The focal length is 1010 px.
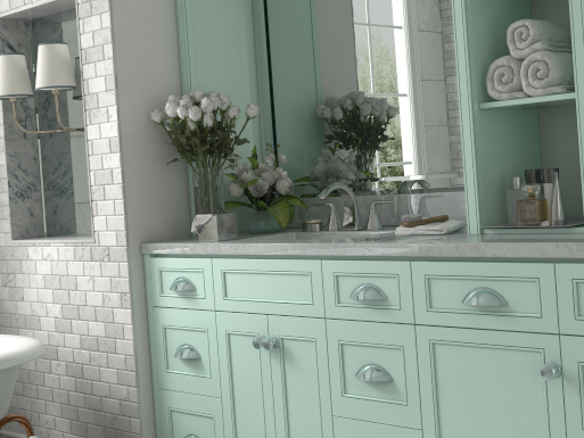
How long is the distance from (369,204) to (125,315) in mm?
1151

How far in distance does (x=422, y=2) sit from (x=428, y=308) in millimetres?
1421

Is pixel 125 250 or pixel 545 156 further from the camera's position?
pixel 125 250

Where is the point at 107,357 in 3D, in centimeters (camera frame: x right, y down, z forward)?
(-81, 61, 448)

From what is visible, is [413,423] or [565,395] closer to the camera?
[565,395]

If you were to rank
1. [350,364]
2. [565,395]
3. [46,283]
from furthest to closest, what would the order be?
[46,283] > [350,364] > [565,395]

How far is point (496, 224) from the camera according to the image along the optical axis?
3520 millimetres

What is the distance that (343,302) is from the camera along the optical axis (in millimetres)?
3577

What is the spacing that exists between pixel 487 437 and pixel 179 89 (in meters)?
2.16

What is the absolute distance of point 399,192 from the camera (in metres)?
4.25

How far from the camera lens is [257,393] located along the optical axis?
155 inches

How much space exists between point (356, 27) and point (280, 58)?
48cm

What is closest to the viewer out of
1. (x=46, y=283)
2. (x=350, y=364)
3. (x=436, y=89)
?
(x=350, y=364)

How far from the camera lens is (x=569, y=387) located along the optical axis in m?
2.97

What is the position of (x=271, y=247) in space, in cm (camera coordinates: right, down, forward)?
(-8, 11, 379)

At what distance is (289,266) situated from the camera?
374cm

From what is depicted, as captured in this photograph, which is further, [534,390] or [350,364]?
[350,364]

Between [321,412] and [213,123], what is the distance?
133 cm

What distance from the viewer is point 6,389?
13.7 ft

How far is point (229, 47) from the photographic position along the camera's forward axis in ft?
15.3

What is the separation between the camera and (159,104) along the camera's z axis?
445 centimetres

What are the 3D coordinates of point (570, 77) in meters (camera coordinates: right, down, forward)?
(0.93, -0.47, 3.34)

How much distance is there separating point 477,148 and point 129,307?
170 centimetres
